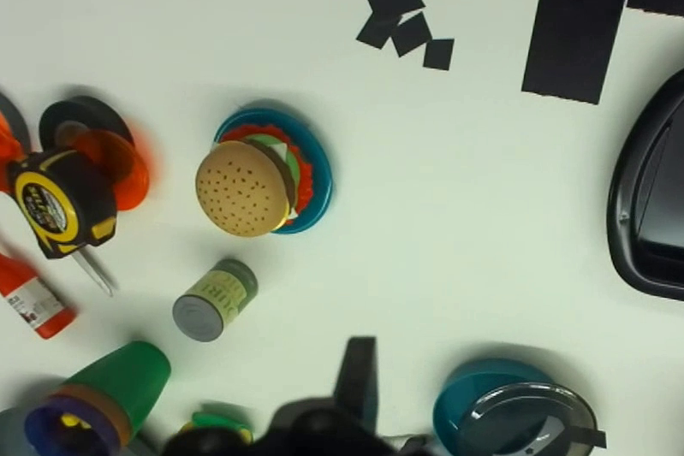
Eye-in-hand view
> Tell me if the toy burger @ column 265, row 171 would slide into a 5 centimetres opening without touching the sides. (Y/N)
N.
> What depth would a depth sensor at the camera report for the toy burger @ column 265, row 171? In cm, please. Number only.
42.3
